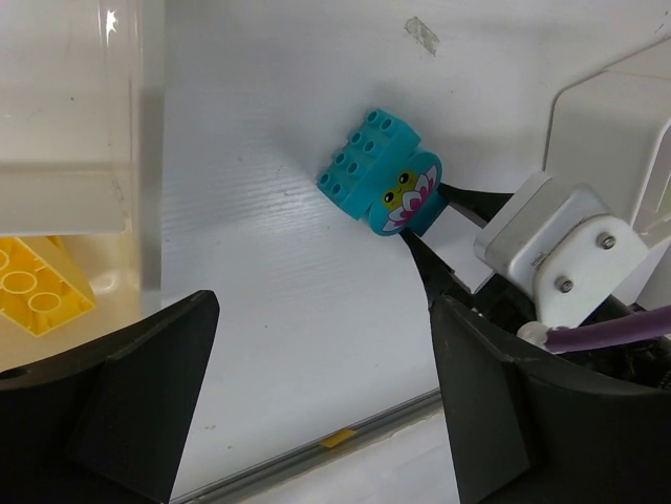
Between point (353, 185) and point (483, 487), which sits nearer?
point (483, 487)

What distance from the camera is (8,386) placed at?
0.197 feet

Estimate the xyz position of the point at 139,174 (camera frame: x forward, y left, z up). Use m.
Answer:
(0.129, 0.062, 0.025)

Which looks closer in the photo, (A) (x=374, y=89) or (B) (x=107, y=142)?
(B) (x=107, y=142)

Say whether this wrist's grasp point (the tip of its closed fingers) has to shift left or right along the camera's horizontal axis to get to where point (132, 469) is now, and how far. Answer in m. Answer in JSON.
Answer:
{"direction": "left", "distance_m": 0.039}

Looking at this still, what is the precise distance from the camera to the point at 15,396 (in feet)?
0.19

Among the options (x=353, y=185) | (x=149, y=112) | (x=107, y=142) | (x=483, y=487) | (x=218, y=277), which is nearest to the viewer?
(x=483, y=487)

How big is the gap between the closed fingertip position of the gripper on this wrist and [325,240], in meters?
0.15

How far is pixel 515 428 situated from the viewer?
0.247 ft

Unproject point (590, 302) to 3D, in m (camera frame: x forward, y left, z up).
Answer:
(0.147, -0.092, -0.017)

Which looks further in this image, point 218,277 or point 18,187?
point 218,277

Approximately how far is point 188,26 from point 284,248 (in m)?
0.14

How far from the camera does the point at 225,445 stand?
1.215ft

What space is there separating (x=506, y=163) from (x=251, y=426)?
32.5cm

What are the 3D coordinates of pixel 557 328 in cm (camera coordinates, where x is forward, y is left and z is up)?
(14.4, -7.8, -2.5)

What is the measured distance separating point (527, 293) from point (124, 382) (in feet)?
0.43

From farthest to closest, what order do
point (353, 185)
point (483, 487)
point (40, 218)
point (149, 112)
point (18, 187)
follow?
point (353, 185)
point (18, 187)
point (40, 218)
point (149, 112)
point (483, 487)

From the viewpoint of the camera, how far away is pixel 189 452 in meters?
0.35

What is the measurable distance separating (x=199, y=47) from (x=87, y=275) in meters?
0.14

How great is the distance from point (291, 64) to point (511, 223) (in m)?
0.15

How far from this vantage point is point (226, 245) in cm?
26.4

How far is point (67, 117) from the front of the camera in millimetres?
185

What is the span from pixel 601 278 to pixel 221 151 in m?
0.19

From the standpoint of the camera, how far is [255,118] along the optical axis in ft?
0.76

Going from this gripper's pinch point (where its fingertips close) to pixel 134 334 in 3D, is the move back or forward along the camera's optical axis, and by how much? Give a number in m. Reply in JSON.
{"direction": "back", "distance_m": 0.050}

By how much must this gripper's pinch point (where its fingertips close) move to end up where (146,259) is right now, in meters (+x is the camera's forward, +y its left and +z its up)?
(-0.006, 0.060, 0.015)

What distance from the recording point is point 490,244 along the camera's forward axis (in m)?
0.15
